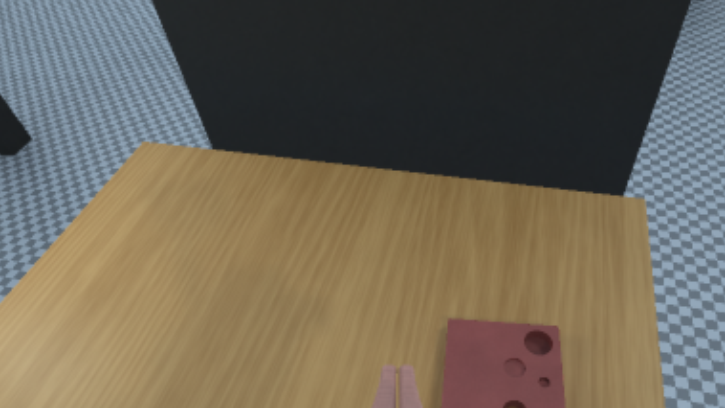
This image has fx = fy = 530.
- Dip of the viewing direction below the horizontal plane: 44 deg
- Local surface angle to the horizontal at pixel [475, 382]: 0 deg
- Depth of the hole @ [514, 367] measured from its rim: 0.004 m
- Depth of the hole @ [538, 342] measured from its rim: 0.010 m
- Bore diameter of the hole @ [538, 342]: 0.023 m
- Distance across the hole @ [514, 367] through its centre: 0.017 m
